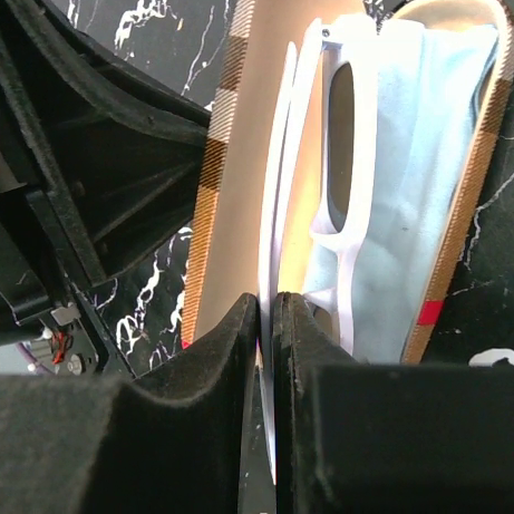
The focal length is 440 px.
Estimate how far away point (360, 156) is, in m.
0.12
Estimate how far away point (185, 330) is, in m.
0.16
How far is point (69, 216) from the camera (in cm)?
12.1
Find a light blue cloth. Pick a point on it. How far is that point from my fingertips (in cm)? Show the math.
Where the fingertips would meet: at (267, 300), depth ≈ 14.9 cm
Light blue cloth: at (433, 70), depth ≈ 14.5 cm
Forward = object depth - fingertip depth = 14.5 - 14.9 = -0.4 cm
Right of the fingertips ≈ 5.5 cm
Down from the fingertips ≈ -7.6 cm
Distance = √(forward² + right² + down²) = √((-0.4)² + 5.5² + (-7.6)²) = 9.4 cm
